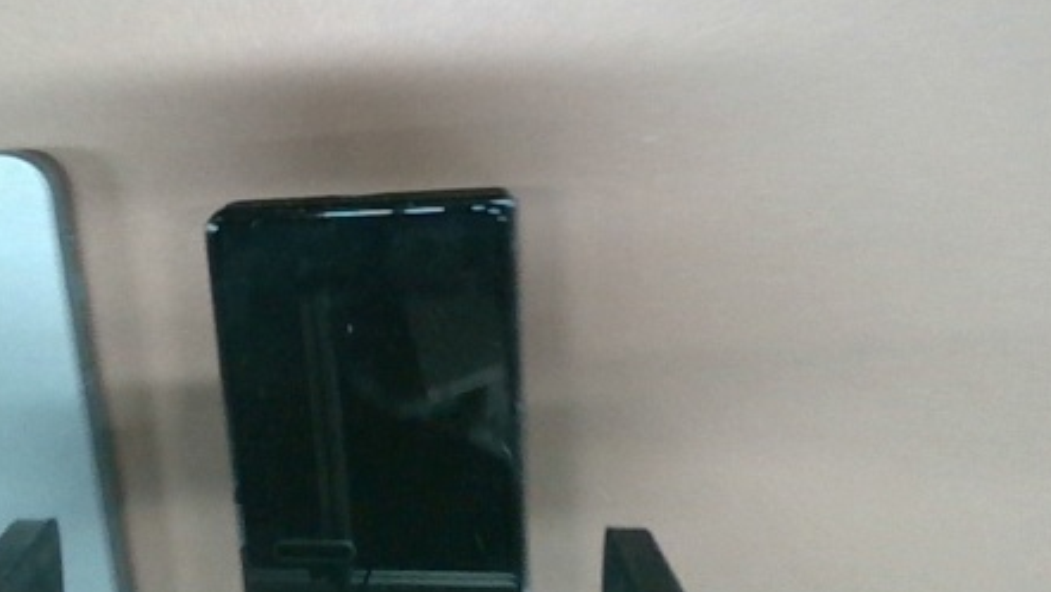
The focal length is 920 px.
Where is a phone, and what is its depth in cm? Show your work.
Location: (374, 471)
Endpoints: (237, 492), (522, 483)
Apparent span = √((522 − 237)² + (492 − 483)²) = 285 px
True span ≈ 6.8 cm
Depth = focal length × true span ÷ apparent span = 920 × 6.8 ÷ 285 = 22.0 cm
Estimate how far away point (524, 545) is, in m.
0.220
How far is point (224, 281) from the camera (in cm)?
20.9
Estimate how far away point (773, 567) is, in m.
0.234
